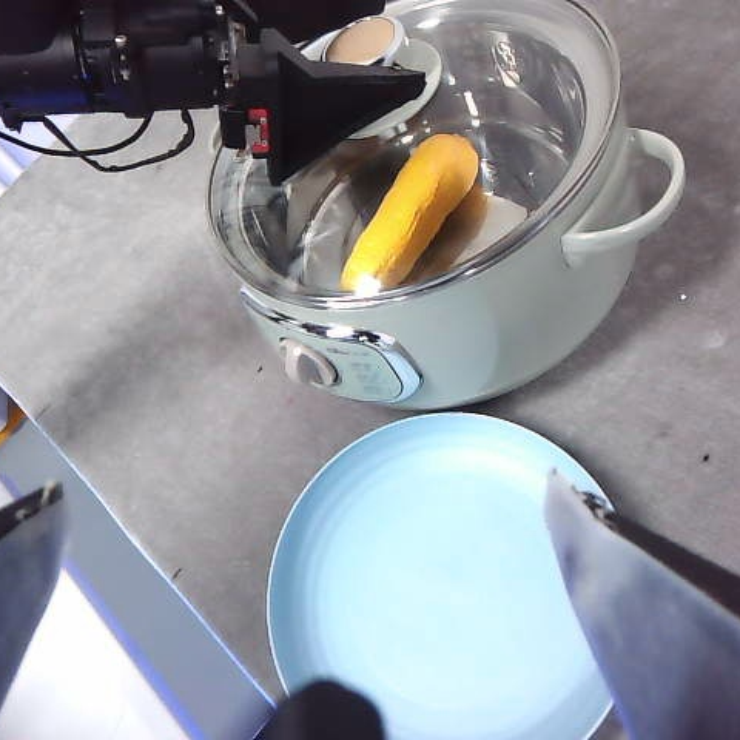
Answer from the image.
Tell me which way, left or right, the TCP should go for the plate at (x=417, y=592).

right

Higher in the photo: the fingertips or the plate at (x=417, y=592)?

the fingertips

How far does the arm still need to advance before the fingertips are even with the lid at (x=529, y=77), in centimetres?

~33.3 centimetres

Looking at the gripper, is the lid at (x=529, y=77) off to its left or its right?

right

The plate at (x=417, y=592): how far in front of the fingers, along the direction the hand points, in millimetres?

~207 millimetres

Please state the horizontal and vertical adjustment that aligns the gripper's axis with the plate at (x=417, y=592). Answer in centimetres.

right: 5.9 centimetres and down: 19.0 centimetres

